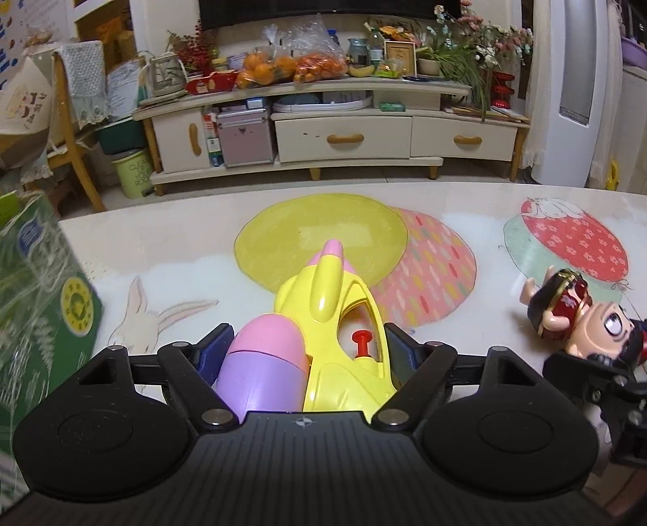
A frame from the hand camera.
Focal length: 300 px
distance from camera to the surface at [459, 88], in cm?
Estimated at 100.8 cm.
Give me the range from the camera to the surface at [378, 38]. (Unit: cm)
Around 108.4 cm.
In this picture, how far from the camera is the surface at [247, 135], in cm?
Approximately 109.0 cm.
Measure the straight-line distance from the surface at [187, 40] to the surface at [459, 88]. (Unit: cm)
Looks like 119.4 cm.
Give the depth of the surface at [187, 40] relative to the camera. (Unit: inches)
About 41.4 in from the camera.
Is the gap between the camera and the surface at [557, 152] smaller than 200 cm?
yes
